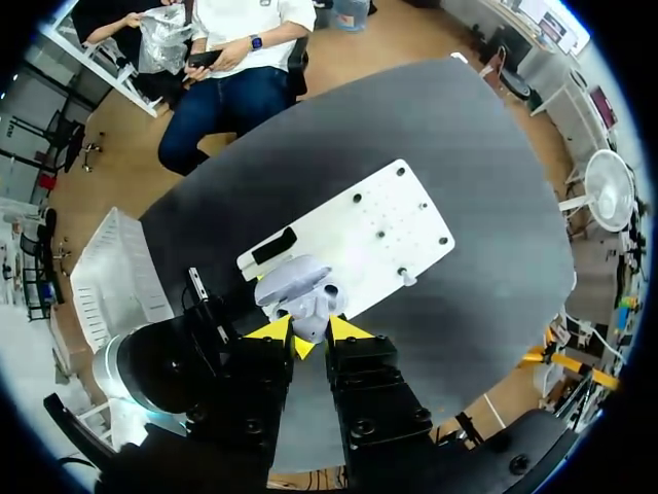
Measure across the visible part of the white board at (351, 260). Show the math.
True span ≈ 15.9 cm
Edges: (319, 207), (377, 303)
Apparent span = √((377 − 319)² + (303 − 207)²) = 112 px
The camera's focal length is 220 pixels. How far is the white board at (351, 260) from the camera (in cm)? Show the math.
Depth = focal length × true span / apparent span = 220 × 15.9 / 112 = 31.2 cm
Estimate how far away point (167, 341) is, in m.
0.116
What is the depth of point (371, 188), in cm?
30.2
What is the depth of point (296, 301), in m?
0.121
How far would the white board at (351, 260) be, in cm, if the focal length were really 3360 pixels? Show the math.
Depth = focal length × true span / apparent span = 3360 × 15.9 / 112 = 477.0 cm
